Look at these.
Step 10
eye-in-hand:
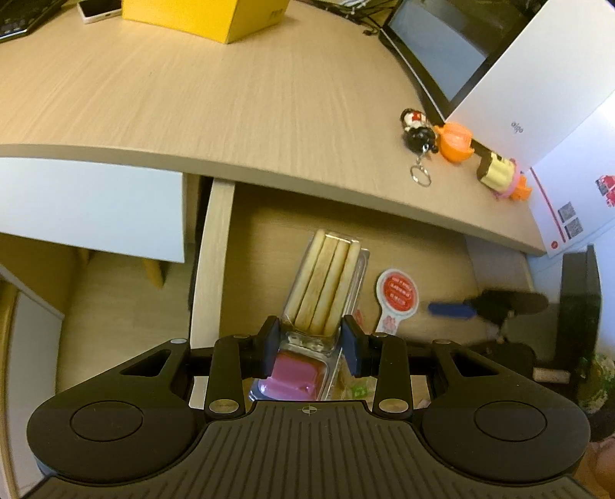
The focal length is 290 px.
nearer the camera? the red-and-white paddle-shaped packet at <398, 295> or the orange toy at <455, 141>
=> orange toy
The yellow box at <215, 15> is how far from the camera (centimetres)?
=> 22.1
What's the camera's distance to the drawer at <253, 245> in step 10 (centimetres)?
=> 29.9
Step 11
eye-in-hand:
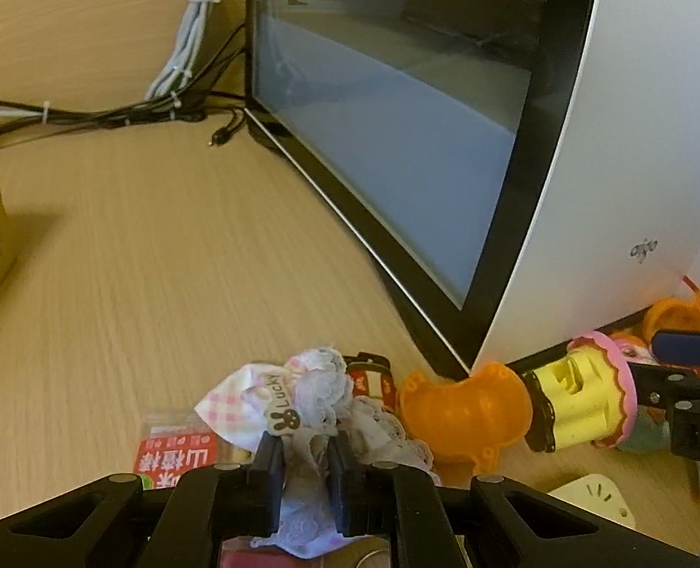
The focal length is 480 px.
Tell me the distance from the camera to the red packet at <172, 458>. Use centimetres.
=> 17.2
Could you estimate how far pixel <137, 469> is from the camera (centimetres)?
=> 16.6
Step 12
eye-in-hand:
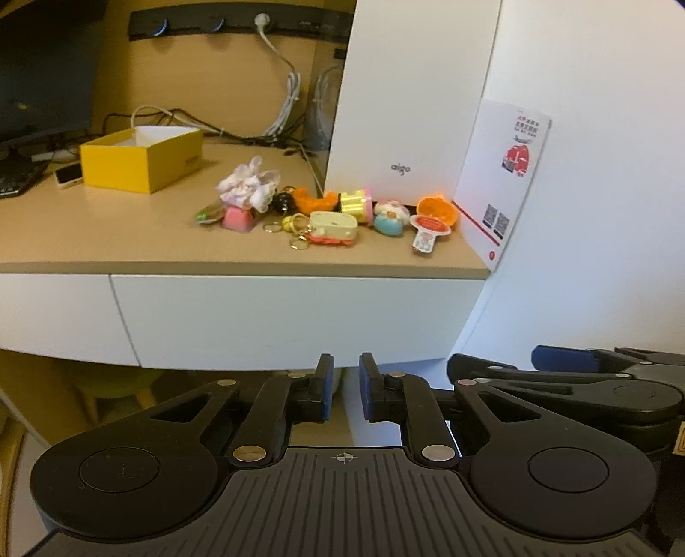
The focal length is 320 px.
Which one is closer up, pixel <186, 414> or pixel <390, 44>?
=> pixel <186, 414>
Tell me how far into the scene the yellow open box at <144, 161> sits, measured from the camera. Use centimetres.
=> 39.0
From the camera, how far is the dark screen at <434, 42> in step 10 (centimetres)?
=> 31.6
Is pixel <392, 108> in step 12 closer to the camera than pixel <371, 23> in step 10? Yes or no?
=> Yes
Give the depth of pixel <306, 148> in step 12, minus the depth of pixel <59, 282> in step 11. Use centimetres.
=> 38.0
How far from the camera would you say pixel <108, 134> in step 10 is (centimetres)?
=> 15.5
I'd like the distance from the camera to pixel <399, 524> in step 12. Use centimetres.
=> 4.2
